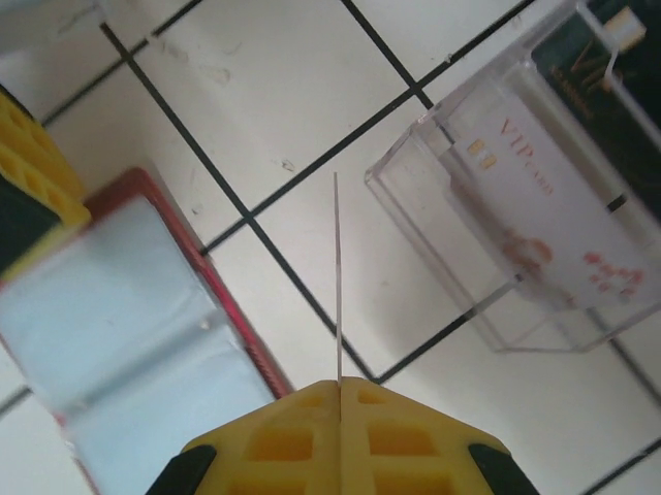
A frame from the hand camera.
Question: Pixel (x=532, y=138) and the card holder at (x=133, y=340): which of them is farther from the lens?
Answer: The card holder at (x=133, y=340) is more distant.

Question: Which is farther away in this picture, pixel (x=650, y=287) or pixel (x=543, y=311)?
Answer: I'd go with pixel (x=543, y=311).

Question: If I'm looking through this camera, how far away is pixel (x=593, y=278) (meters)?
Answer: Looks like 0.153 m.

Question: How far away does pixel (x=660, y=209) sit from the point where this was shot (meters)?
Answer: About 0.149 m from the camera.

